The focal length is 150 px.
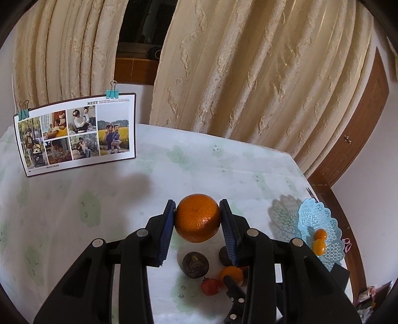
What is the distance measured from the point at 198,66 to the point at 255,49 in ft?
0.781

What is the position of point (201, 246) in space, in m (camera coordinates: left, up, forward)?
(-0.006, -0.145, 0.243)

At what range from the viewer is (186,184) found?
338 mm

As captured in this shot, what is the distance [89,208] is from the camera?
0.225 meters

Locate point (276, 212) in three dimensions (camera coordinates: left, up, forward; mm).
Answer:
(-206, -124, 349)

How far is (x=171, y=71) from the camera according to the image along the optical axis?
523 mm

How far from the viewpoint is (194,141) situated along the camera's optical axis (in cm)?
44.7

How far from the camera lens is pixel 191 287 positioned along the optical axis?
0.185 m

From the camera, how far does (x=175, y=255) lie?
0.723 feet

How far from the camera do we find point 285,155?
591 millimetres

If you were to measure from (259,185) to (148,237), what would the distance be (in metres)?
0.387

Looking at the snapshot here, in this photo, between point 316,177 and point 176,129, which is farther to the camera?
point 316,177

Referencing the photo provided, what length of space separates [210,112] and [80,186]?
25.74 inches

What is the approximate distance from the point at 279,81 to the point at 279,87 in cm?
3.0

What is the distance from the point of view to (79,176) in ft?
0.856

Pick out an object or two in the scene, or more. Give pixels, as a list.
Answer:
- wooden door [358,129]

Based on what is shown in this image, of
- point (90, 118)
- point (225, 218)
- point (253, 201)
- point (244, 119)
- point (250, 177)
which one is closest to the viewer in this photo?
point (225, 218)

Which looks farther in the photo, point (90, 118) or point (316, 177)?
point (316, 177)
